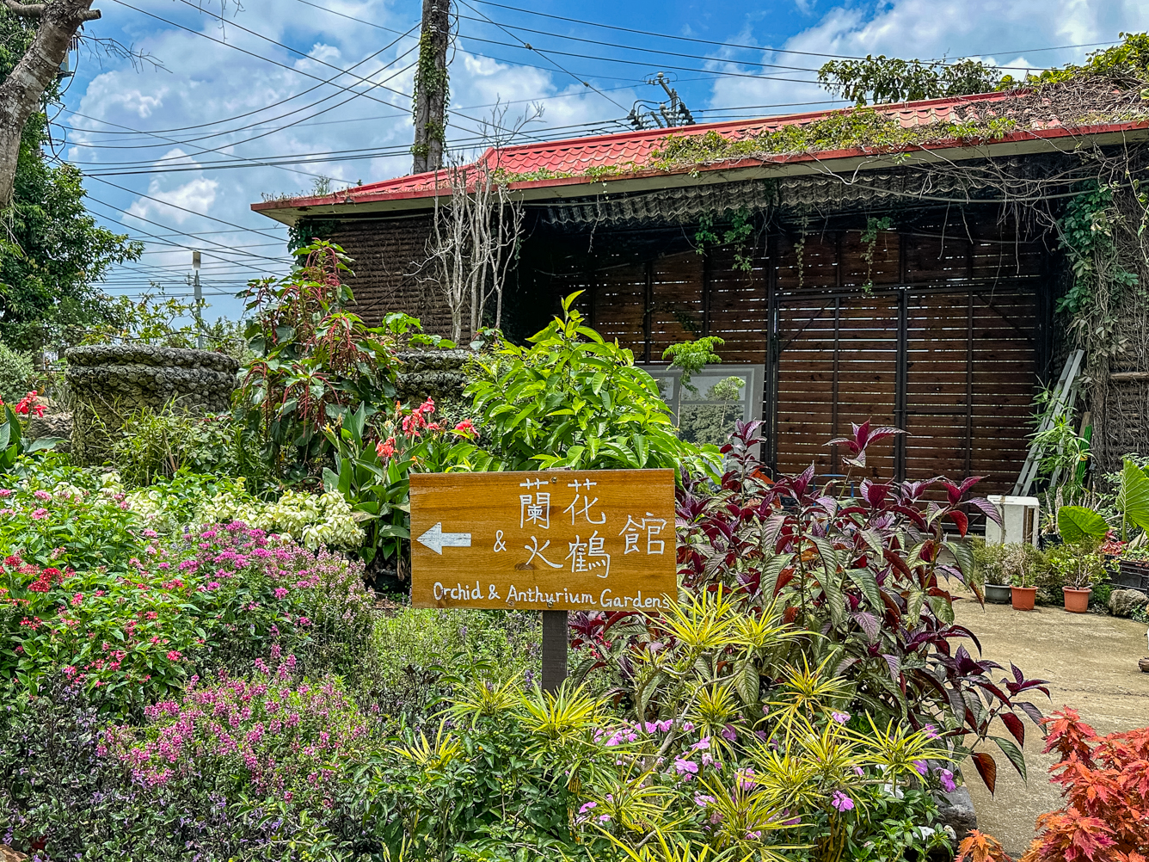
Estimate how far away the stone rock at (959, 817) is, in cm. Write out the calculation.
Endpoints: (942, 793), (958, 842)
True size ≈ 13.8 cm
Size in pixels = sqrt((958 - 942)^2 + (842 - 793)^2) = 52 px
Focal length ≈ 780 px
Distance = focal length * true size / size in pixels = 780 * 13.8 / 52 = 207.0 cm
